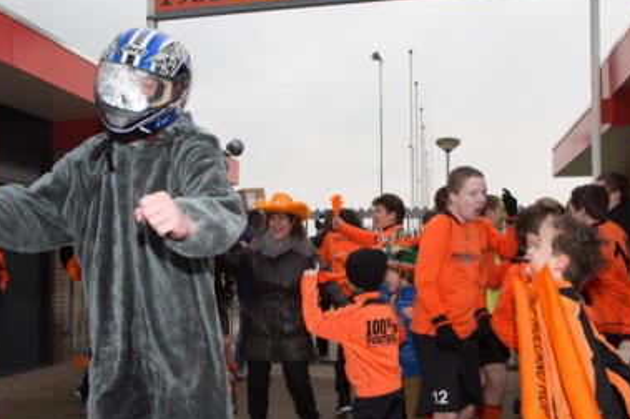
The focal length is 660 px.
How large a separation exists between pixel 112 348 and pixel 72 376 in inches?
297

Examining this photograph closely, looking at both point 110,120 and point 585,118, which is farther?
point 585,118

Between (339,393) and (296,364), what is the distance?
1.70 metres

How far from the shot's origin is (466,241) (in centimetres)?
429

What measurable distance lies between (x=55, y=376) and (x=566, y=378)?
834 cm

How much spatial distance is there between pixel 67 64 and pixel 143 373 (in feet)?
23.3

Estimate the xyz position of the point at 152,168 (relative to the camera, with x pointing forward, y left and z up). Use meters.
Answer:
(2.46, 0.60, 0.14)

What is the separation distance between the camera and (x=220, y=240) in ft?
6.65

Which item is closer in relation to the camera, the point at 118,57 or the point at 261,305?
the point at 118,57

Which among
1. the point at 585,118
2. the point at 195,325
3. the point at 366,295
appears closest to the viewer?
the point at 195,325

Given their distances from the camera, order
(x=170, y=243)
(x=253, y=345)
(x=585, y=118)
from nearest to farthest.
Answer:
(x=170, y=243)
(x=253, y=345)
(x=585, y=118)

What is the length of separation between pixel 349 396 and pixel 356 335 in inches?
123

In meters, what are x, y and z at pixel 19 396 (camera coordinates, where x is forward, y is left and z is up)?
(7.68, 3.48, -2.22)

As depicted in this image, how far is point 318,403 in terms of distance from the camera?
24.3 feet

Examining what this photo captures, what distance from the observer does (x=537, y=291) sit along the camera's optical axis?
2.53m

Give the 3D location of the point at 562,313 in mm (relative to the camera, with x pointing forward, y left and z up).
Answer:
(2418, -929, -394)

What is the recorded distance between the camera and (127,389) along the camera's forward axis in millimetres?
2407

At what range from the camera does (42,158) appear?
10356mm

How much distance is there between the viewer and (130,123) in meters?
2.36

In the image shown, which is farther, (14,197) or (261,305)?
(261,305)

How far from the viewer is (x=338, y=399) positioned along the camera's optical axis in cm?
734

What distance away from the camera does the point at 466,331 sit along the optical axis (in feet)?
13.5

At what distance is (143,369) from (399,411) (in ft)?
6.10
